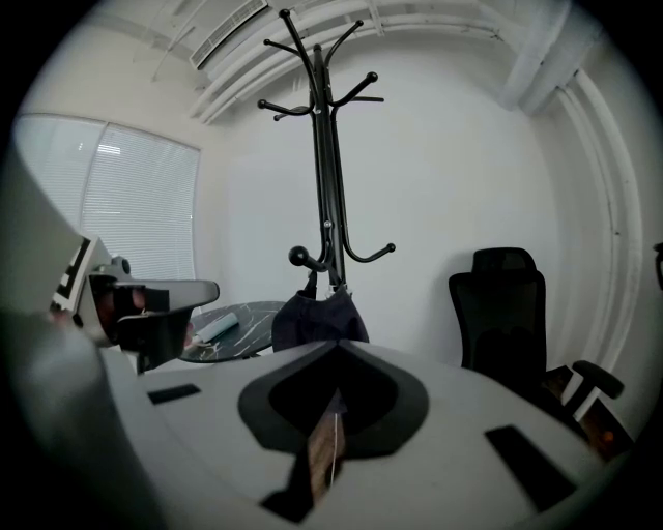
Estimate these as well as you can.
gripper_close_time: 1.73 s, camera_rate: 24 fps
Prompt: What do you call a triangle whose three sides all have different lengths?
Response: A scalene triangle

Prompt: the depth at the point at column 257, row 245? Give it in millimeters. Reply in plain English.
Response: Somewhere near 1117 mm.

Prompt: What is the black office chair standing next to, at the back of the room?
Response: The black office chair is next to the white wall.

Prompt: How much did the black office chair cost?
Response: Can't tell from the photo

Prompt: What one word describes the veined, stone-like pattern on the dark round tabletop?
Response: Marble

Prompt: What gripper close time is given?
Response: The gripper close time given is 1.73 s.

